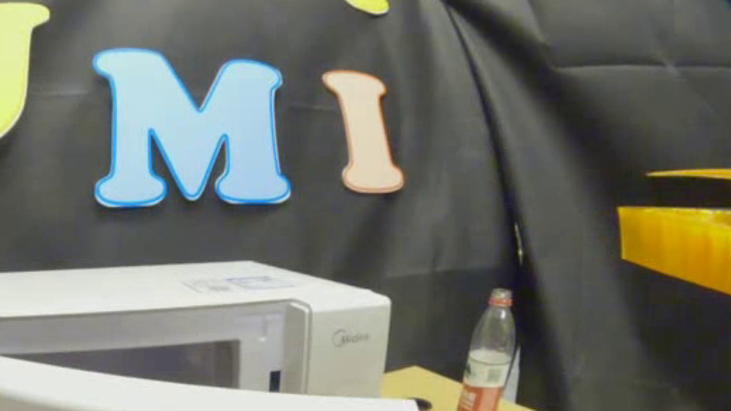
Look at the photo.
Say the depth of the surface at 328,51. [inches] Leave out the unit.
41.4
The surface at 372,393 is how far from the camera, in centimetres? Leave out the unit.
38.1
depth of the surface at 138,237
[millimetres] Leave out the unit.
678
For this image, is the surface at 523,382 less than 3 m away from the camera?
Yes
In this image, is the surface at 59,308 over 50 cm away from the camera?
No
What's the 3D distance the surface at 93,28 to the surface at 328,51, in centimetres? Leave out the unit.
54.8
